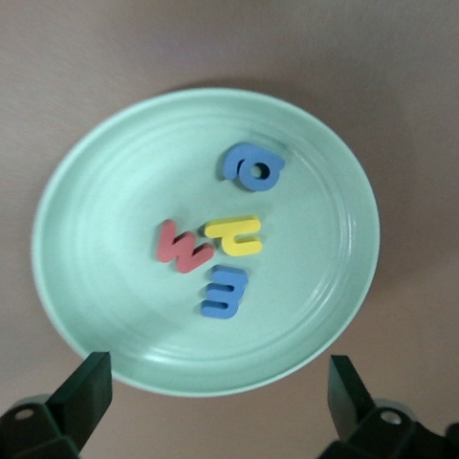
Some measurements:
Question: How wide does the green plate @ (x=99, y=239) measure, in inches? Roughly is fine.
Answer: 8 inches

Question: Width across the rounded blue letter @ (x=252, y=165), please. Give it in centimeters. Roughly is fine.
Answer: 3 centimeters

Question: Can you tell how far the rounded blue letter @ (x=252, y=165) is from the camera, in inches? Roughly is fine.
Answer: 8 inches

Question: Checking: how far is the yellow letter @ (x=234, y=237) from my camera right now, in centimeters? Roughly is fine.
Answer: 23 centimeters

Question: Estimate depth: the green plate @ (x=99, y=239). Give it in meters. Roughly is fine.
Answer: 0.22 meters

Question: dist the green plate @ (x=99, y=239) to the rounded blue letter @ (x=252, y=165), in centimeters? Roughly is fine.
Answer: 10 centimeters

